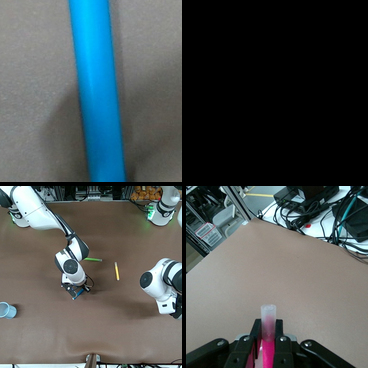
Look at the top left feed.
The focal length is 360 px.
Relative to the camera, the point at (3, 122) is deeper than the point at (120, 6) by 2.2cm.
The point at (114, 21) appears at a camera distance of 14.5cm.
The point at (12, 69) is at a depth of 15.9cm.
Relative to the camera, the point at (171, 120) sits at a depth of 15.1cm.
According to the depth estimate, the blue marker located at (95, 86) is 14.0cm from the camera.
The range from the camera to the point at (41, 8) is 15.0cm.
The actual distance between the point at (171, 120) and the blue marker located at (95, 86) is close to 3.7cm.
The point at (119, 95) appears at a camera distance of 15.2cm.
